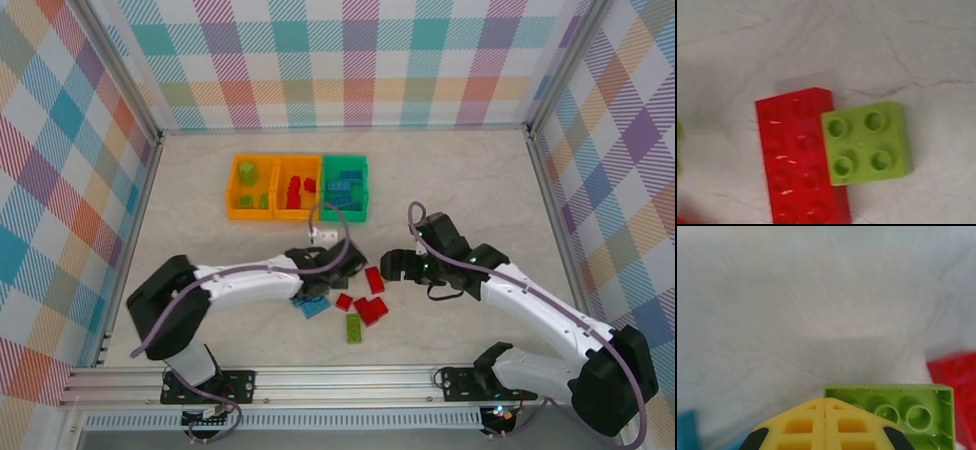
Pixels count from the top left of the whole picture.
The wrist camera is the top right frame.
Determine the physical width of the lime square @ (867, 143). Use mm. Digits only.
34
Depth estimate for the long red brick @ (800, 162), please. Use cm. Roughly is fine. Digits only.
19
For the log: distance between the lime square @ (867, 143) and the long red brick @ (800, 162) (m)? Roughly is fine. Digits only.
0.03
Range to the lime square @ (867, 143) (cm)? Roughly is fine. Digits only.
18
